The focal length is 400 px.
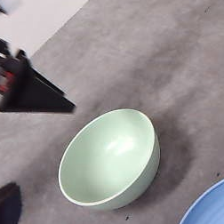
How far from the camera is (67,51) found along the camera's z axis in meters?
0.823

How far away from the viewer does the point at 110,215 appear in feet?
1.666

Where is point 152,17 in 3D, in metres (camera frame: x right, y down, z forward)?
(0.075, -0.178, 0.743)

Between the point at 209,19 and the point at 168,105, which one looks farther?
the point at 209,19

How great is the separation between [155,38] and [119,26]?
0.378 feet

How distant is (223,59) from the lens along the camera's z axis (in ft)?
1.870

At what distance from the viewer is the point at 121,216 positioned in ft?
1.633

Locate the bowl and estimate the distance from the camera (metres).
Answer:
(109, 156), 0.565 metres

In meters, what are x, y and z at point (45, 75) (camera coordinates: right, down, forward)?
(-0.130, -0.073, 0.811)

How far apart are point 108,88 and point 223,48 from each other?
7.98 inches

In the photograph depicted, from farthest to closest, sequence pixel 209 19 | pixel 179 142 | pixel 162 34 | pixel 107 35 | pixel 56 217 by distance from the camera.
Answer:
pixel 107 35 → pixel 162 34 → pixel 209 19 → pixel 56 217 → pixel 179 142

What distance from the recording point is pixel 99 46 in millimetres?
773

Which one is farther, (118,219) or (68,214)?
(68,214)

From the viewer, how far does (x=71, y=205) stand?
556mm

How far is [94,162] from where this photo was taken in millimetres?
564

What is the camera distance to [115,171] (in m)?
0.549

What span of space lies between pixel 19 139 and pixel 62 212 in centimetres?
20.5

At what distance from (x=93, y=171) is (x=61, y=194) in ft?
0.197
